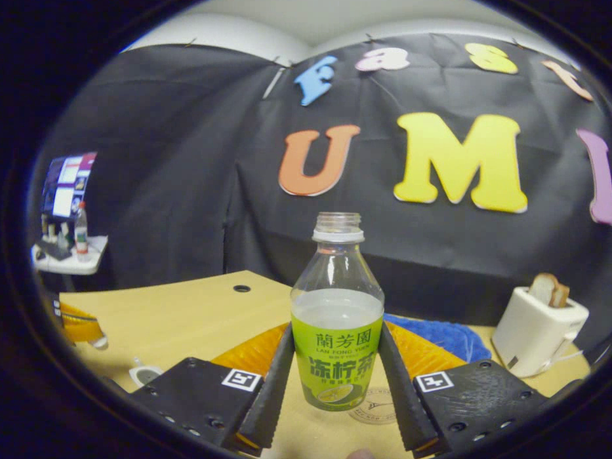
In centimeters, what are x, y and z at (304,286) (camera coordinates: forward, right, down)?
(12.2, -0.2, 3.8)

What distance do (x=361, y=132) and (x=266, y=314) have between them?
67.6cm

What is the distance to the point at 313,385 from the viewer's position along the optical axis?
0.112 metres

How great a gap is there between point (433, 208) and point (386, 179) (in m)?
0.161

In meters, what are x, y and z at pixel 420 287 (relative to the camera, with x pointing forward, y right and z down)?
(0.458, 0.285, 0.170)

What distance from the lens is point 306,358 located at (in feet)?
0.369

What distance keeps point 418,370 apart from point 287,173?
2.600 ft

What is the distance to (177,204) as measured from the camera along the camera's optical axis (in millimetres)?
839

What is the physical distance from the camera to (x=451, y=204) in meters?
0.419

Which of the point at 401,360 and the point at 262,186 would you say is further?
the point at 262,186

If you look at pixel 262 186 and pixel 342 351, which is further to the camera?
pixel 262 186

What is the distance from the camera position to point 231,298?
0.547m

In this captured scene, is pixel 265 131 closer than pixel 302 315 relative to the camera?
No

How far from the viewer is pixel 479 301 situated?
35.3cm

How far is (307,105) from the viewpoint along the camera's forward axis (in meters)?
0.812

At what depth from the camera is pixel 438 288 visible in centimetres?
42.6

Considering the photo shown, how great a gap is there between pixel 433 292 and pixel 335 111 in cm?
78.3
